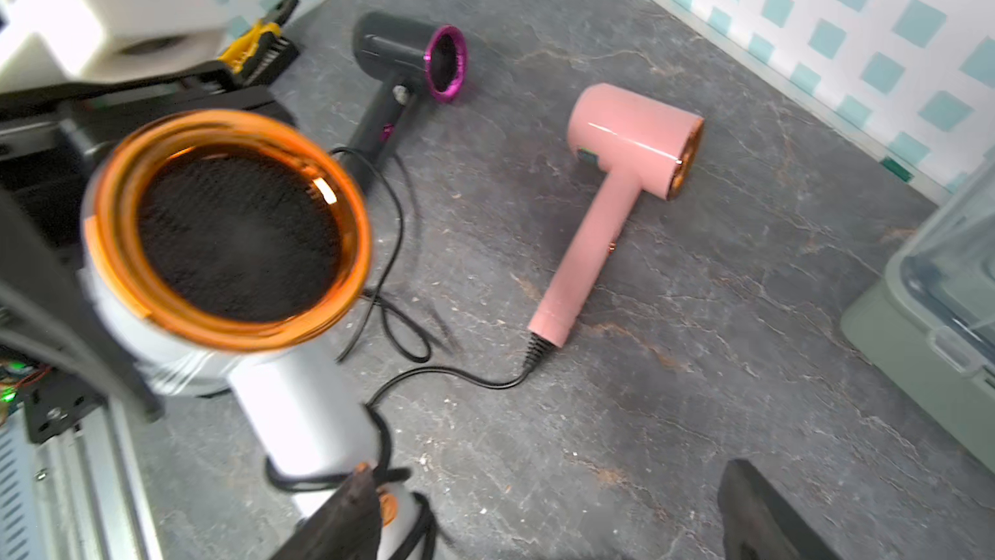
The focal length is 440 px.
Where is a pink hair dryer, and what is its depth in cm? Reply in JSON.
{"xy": [630, 133], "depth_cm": 38.8}
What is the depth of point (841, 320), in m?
0.355
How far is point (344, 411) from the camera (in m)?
0.165
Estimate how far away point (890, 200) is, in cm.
40.2
